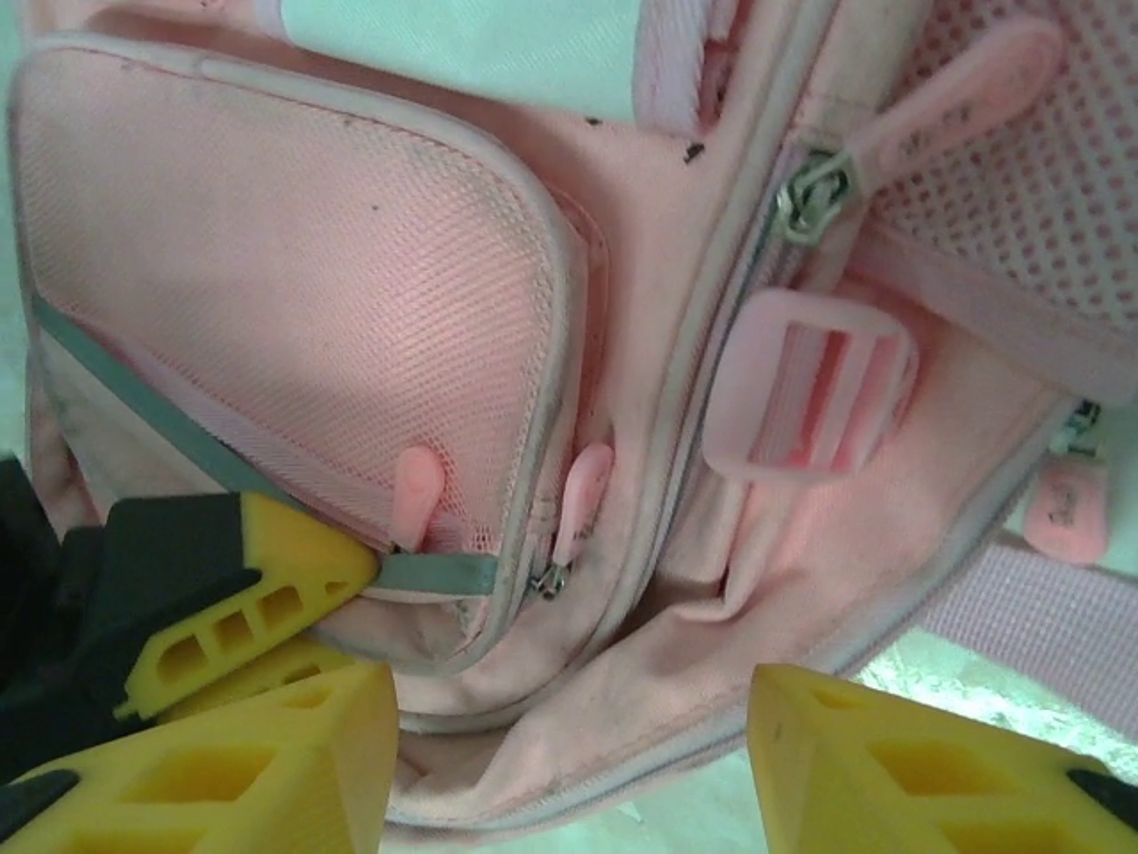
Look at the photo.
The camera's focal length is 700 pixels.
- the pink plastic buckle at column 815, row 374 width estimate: 3.5 centimeters
